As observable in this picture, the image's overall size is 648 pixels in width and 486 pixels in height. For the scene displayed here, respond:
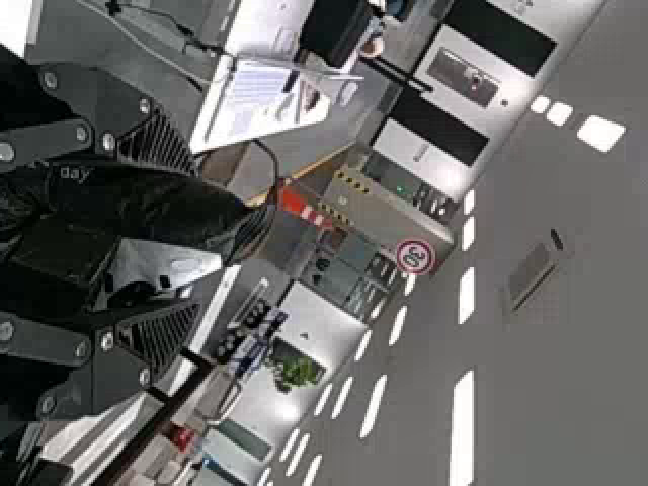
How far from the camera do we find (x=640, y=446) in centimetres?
191.7

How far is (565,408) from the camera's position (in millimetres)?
2540

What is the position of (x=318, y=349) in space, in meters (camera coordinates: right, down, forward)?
(-0.099, 2.318, 9.573)

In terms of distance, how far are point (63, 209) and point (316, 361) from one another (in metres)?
9.784

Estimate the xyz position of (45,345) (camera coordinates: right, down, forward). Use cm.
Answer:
(-7.1, 2.6, 11.5)

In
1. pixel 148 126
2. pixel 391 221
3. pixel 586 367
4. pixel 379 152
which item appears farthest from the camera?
pixel 379 152

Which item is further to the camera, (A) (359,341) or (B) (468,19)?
(A) (359,341)

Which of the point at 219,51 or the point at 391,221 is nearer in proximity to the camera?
the point at 219,51

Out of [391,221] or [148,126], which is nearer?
[148,126]

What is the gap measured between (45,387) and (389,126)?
912.0 cm

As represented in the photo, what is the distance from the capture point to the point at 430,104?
853.7cm

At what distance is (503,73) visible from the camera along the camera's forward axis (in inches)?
320.95

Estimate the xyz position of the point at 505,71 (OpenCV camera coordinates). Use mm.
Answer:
(3444, -3254, 8136)

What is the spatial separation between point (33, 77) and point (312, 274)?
28.890ft

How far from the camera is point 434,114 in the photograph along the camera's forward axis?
28.120 ft

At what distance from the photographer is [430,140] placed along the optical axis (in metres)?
8.736

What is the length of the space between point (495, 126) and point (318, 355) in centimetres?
599.1

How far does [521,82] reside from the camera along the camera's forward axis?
8125 mm

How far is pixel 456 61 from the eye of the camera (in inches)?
323.29

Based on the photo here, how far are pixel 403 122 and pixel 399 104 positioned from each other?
14.32 inches

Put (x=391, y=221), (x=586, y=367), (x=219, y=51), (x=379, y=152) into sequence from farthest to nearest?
(x=379, y=152) > (x=391, y=221) > (x=586, y=367) > (x=219, y=51)

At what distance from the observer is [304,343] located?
9.395 m

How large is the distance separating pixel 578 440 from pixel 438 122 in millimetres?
7241
